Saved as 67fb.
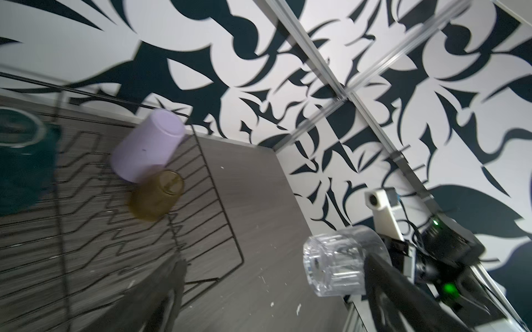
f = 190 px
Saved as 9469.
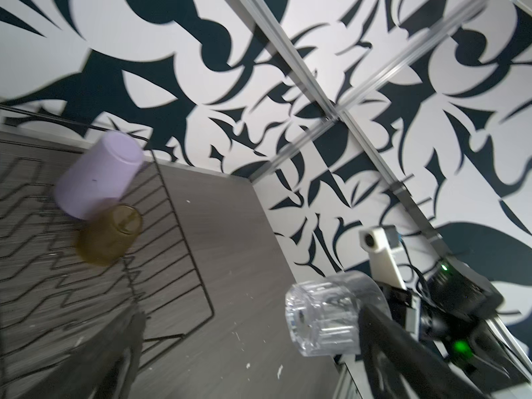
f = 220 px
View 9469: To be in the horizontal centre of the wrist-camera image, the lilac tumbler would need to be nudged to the right.
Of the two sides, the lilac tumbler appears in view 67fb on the left.
